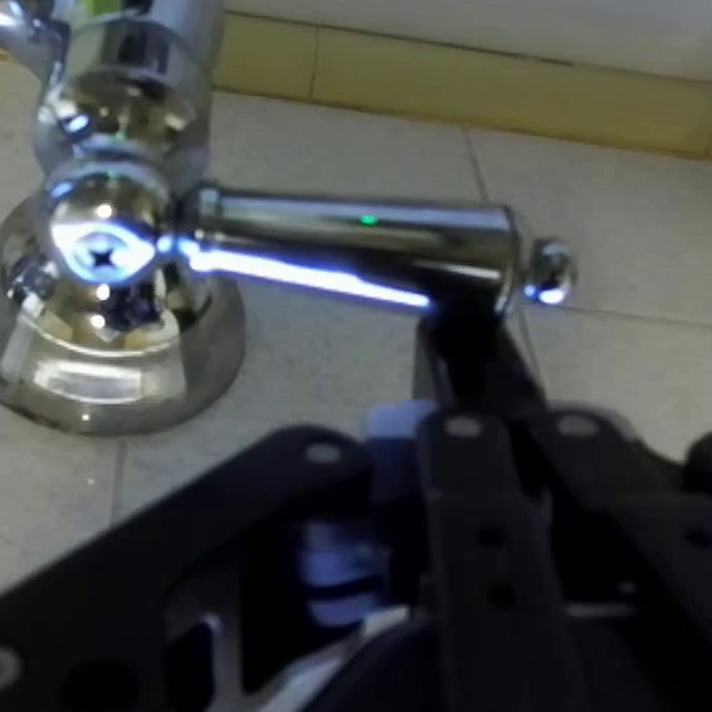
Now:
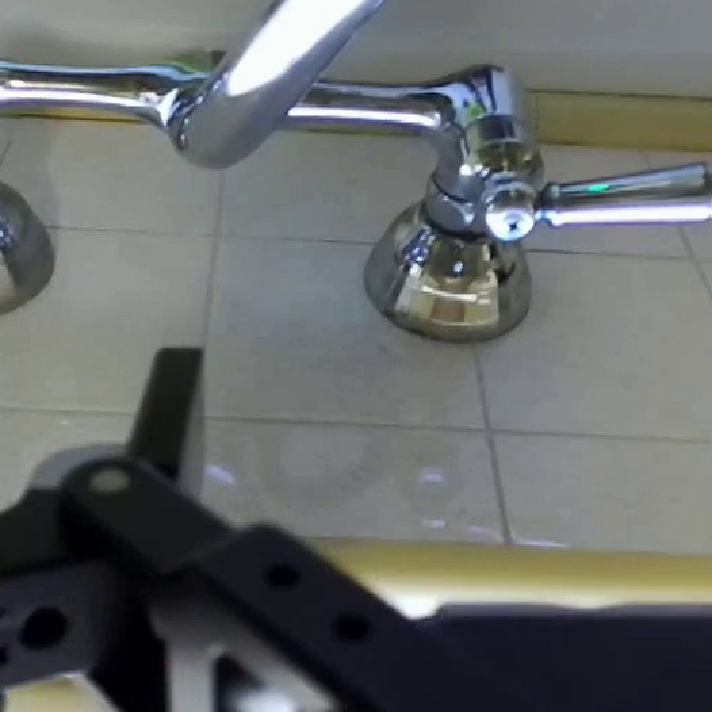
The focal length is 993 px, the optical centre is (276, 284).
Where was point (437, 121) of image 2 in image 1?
[18, 18]
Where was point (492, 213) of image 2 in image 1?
[63, 221]
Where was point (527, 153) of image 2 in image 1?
[177, 112]
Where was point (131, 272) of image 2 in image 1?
out of view
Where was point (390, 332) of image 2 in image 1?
out of view
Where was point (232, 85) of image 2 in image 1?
out of view
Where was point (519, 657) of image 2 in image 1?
on the gripper
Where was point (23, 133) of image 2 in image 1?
out of view
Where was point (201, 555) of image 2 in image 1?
on the gripper
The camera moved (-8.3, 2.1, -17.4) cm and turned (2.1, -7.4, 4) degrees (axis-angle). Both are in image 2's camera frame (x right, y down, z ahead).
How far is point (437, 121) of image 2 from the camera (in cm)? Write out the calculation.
Match in image 1: (18, 18)
Lens distortion: small
Corrected for the turn = (18, 18) rotated by (-2.1, 7.4, -4) degrees = (137, 76)
Disparity in x = 137 - 437 = -300 px
Pixels from centre = 137 - 276 = -139 px
Depth = (focal length × move right - pixels from centre × move ahead) / disparity = (993 × (-8.3) - (-139) × (-17.4)) / (-300) = (-8241.9 - 2418.6) / (-300) = -10660.5 / (-300) = 35.5 cm
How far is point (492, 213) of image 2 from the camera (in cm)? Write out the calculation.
Match in image 1: (63, 221)
Lens distortion: small
Corrected for the turn = (63, 221) rotated by (-2.1, 7.4, -4) degrees = (192, 269)
Disparity in x = 192 - 492 = -300 px
Pixels from centre = 192 - 276 = -84 px
Depth = (focal length × move right - pixels from centre × move ahead) / disparity = (993 × (-8.3) - (-84) × (-17.4)) / (-300) = (-8241.9 - 1461.6) / (-300) = -9703.5 / (-300) = 32.3 cm
